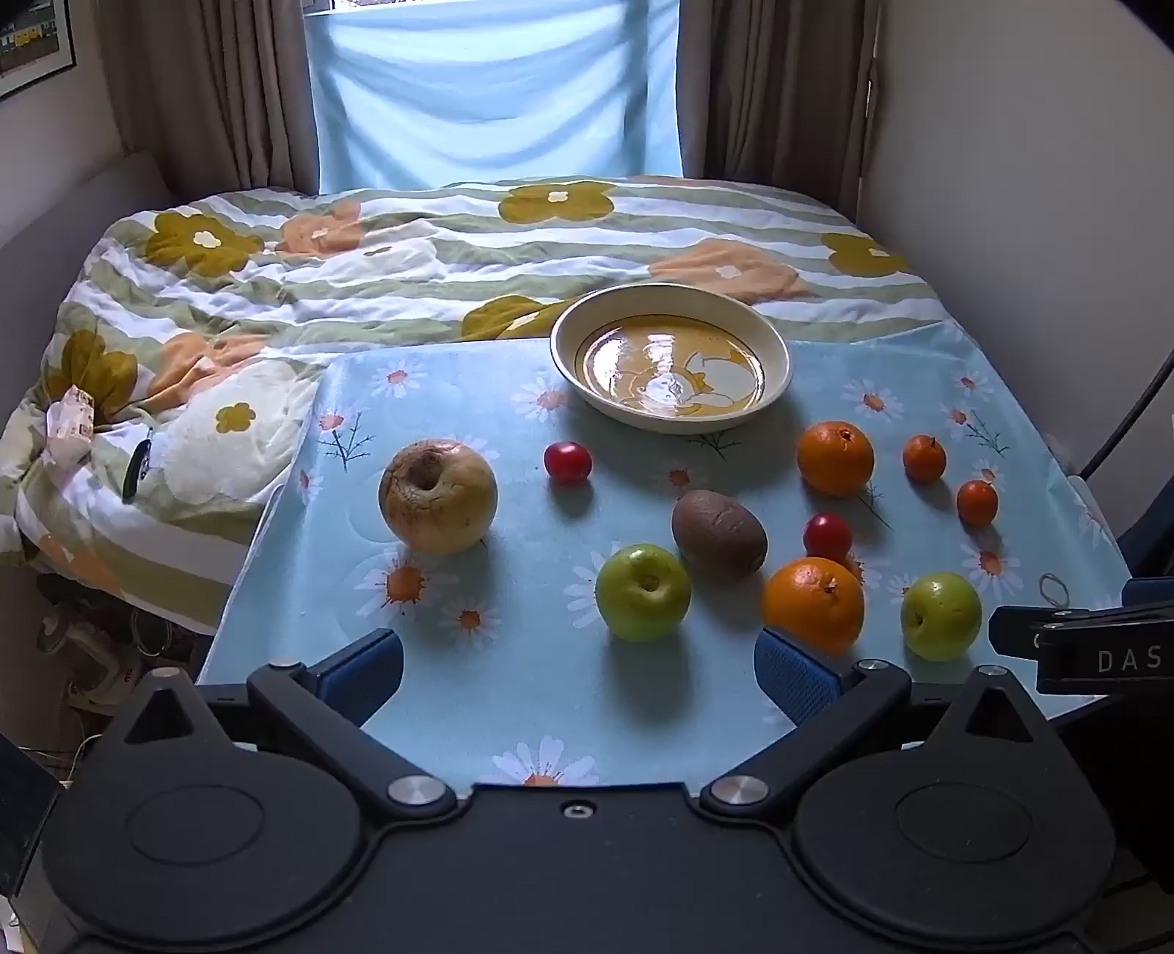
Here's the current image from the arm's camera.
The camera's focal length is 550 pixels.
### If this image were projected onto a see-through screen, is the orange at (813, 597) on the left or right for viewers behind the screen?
left

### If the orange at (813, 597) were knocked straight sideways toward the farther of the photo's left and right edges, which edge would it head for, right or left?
left

